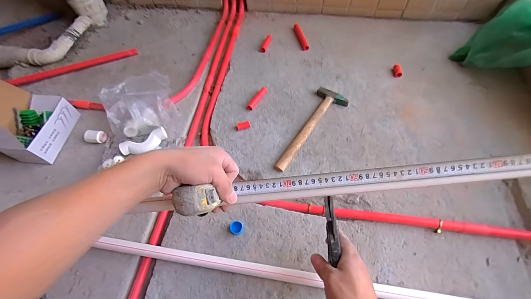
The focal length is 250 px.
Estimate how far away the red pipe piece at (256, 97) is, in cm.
78.1
